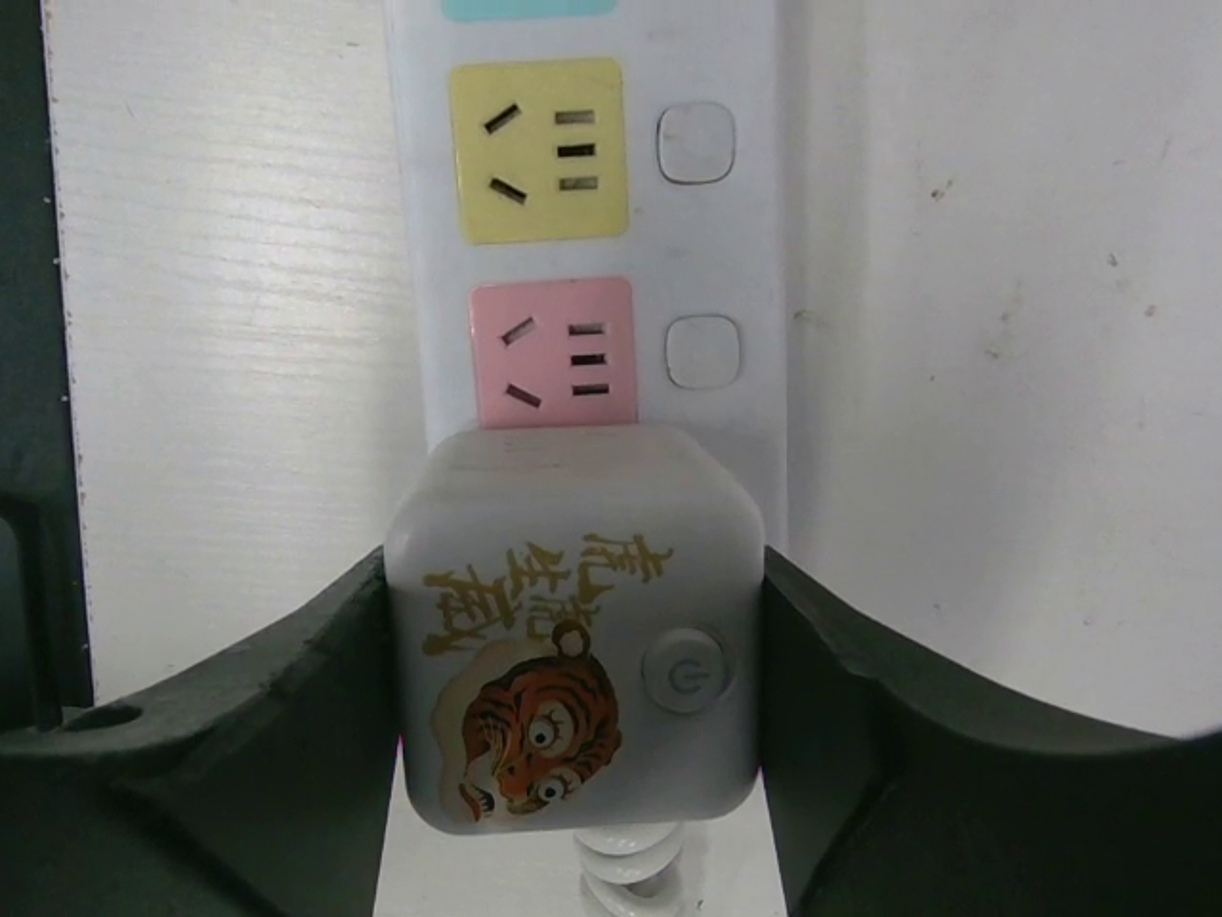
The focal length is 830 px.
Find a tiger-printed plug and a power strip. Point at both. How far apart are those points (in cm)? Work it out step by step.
Tiger-printed plug: pixel (573, 543), depth: about 11.6 cm
Power strip: pixel (590, 132), depth: about 16.7 cm
Gap across the image: about 7.8 cm
Depth gap = 16.7 - 11.6 = 5.1 cm
Straight-line distance = sqrt(gap across the image^2 + depth gap^2) = sqrt(7.8^2 + 5.1^2) = 9.3 cm
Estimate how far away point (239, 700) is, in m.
0.080
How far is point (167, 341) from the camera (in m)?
0.208
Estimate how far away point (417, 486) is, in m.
0.128
